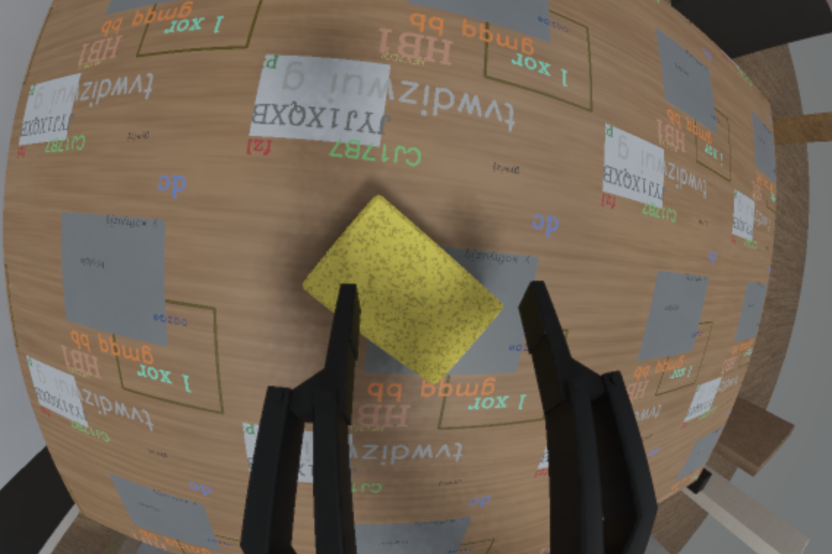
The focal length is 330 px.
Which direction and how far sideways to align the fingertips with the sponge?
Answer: Something like 1.4 cm to the left.
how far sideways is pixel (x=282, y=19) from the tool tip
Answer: Estimate: 8.8 cm to the left.
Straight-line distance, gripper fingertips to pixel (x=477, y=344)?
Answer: Roughly 9.7 cm.
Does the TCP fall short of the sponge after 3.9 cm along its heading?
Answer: no
